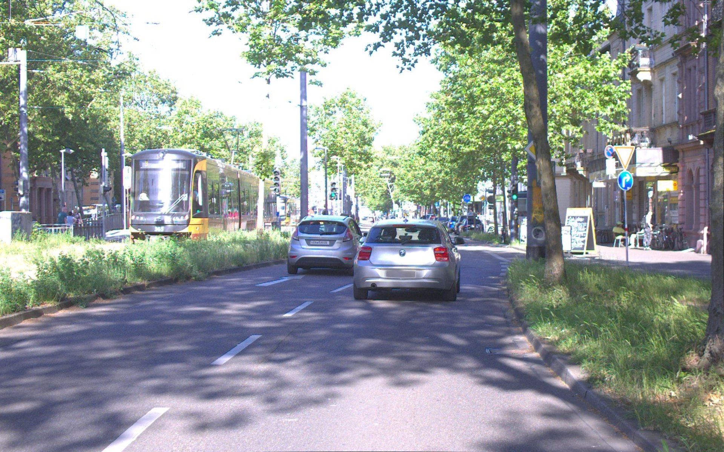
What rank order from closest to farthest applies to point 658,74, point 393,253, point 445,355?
point 445,355 < point 393,253 < point 658,74

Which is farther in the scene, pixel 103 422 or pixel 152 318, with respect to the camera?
pixel 152 318

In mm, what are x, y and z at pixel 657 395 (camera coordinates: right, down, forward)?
(2187, 1271, 9478)

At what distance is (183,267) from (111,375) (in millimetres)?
14110

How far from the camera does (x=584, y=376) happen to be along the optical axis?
1123 cm

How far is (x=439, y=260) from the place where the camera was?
2112 cm

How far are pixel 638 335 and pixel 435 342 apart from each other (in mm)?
3178

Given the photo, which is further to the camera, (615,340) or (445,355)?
(445,355)

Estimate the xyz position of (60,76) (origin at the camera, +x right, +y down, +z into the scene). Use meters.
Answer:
(-18.08, -8.72, 78.04)

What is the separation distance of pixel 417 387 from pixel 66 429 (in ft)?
11.7

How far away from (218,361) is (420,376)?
2.27 metres

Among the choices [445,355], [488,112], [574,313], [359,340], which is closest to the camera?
[445,355]

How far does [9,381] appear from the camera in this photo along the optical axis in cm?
1152

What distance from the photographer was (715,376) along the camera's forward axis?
9990 mm

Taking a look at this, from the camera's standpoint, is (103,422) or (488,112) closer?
(103,422)

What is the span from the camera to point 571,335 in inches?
567

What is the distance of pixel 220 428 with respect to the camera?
9.19 metres

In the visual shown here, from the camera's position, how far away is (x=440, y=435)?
29.5 ft

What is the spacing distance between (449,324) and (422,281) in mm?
3382

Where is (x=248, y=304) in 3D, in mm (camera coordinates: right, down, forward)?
(-1799, 1334, 20972)

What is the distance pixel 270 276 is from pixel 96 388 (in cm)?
1840

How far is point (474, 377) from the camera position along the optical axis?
12132mm

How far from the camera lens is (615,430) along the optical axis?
9.10 m
